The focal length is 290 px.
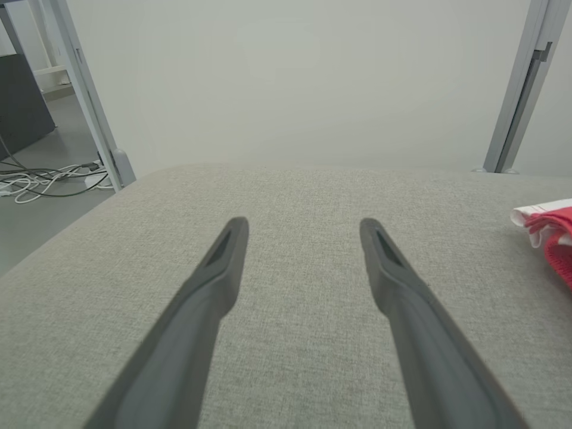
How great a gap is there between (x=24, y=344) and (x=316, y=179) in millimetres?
308

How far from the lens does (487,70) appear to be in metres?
0.53

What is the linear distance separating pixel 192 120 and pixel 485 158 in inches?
28.35

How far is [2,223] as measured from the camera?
1189 mm

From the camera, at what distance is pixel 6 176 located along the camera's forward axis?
1493 mm

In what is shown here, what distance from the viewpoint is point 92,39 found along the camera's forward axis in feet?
2.39

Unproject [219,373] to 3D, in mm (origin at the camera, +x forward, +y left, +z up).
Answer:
(180, 39, -94)

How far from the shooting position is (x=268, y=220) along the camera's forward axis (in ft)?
0.99

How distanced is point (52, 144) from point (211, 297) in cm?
219.3

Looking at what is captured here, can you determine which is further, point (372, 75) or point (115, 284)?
point (372, 75)

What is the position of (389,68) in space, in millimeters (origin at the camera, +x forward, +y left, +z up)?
(575, -212, 300)

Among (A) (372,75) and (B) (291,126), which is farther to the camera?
(B) (291,126)

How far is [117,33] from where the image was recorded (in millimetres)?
701

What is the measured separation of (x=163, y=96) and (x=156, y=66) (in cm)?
7.2

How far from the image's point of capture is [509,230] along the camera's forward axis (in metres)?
0.25

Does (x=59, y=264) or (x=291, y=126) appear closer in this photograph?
(x=59, y=264)

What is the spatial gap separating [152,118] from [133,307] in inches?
28.14

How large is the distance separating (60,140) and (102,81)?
1320 millimetres

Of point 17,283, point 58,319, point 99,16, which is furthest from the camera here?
point 99,16

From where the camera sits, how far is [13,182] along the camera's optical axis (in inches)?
54.22

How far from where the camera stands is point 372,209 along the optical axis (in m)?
0.30

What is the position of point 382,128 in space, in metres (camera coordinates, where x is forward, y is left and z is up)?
(0.644, -0.219, 0.197)

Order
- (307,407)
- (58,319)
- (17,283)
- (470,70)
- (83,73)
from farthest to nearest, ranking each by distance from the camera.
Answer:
(83,73)
(470,70)
(17,283)
(58,319)
(307,407)
